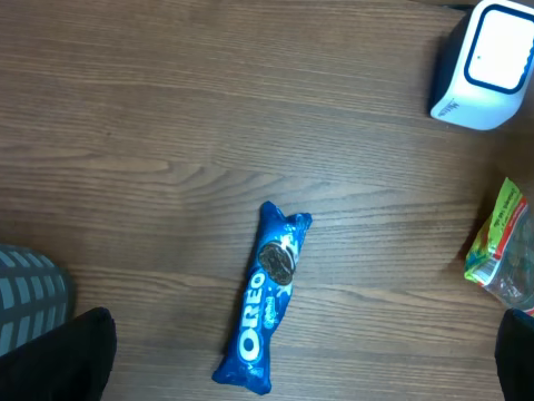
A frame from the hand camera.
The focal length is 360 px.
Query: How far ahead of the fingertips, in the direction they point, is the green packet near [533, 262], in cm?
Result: 27.5 centimeters.
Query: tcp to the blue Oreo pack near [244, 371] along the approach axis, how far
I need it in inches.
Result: 7.0 inches.
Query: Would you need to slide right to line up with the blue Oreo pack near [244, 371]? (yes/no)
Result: No.
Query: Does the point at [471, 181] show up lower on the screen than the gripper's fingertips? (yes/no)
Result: No.
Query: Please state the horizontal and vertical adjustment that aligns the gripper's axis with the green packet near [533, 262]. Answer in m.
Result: Right 0.271 meters and down 0.175 meters.
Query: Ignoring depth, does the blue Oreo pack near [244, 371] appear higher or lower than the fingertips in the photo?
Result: Lower.
